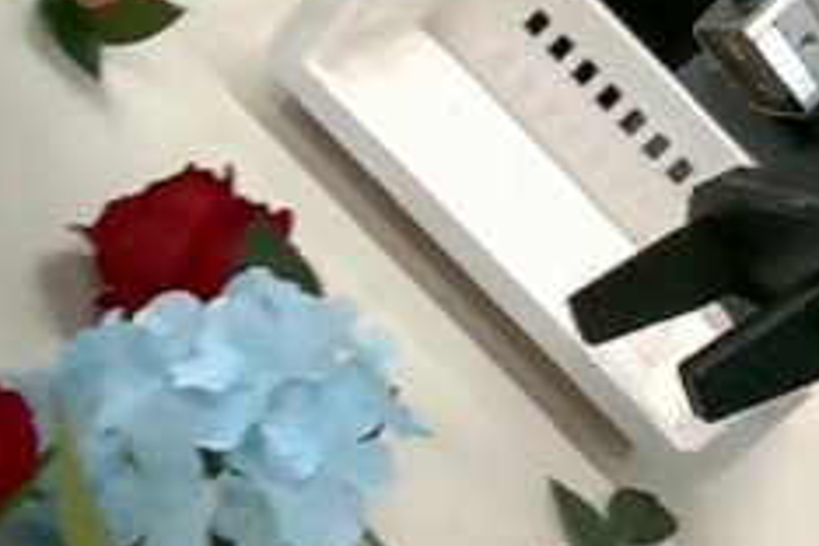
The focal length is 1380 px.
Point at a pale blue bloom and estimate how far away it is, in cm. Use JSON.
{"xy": [264, 418], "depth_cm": 47.0}
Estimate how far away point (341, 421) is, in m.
0.483
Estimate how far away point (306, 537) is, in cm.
47.0
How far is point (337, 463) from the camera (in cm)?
47.9
